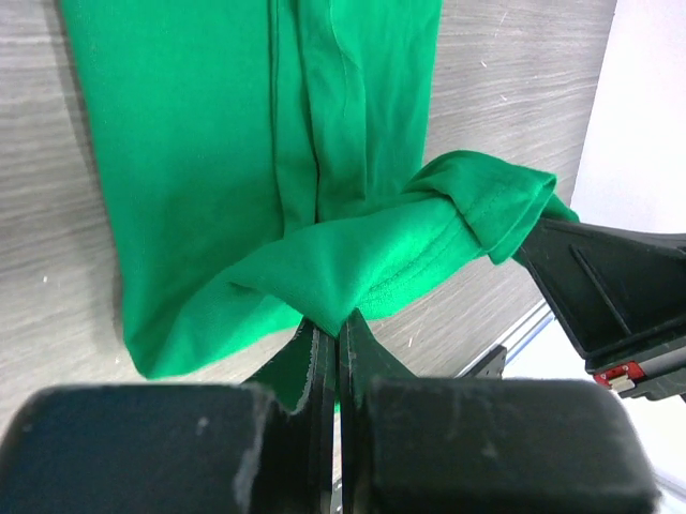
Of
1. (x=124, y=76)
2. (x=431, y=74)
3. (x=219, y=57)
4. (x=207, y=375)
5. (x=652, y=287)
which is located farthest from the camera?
(x=431, y=74)

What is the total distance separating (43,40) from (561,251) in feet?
0.755

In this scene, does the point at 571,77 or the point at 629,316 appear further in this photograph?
the point at 571,77

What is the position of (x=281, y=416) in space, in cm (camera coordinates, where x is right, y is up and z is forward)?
(-0.6, -1.5, 4.1)

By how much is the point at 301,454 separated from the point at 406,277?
121 mm

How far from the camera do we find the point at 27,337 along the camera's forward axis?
15.8cm

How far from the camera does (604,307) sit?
0.673ft

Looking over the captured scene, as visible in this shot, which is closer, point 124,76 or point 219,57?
point 124,76

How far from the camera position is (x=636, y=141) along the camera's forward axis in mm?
519

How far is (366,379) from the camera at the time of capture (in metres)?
0.079

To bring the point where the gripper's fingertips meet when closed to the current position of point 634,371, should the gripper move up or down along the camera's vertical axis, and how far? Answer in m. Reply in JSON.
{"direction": "down", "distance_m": 0.033}

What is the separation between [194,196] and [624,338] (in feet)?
0.684

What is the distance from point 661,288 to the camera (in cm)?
19.1

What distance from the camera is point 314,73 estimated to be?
20.3cm

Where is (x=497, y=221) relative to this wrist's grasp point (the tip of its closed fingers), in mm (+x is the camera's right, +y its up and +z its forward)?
(70, 35, 33)

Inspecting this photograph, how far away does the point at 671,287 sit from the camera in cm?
18.9

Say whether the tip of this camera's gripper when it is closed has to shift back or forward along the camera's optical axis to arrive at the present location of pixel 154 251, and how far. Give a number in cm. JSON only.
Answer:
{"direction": "forward", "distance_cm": 2.8}

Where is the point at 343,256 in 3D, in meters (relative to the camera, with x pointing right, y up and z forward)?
(0.000, 0.001, 0.142)

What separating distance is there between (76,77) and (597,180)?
23.80 inches

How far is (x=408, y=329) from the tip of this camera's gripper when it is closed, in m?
0.226

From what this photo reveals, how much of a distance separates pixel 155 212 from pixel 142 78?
51 millimetres

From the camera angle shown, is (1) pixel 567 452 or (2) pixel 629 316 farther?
(2) pixel 629 316

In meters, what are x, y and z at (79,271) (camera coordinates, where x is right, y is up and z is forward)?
(-0.104, -0.005, 0.164)

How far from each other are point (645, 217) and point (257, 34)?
56.0 cm

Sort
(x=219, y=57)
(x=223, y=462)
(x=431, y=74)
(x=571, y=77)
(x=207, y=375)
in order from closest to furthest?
(x=223, y=462) < (x=219, y=57) < (x=207, y=375) < (x=431, y=74) < (x=571, y=77)

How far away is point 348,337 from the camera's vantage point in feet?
0.341

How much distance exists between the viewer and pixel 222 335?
0.179m
